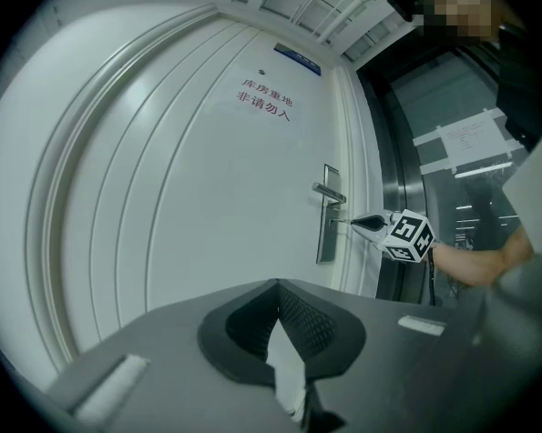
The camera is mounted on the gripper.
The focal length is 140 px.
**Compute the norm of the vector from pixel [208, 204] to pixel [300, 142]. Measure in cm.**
approximately 33.3 cm

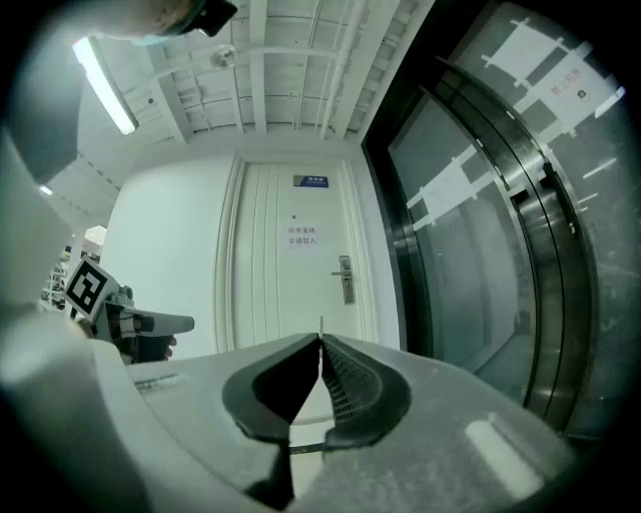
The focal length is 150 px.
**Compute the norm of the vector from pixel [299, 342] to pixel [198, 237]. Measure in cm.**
approximately 112.3 cm

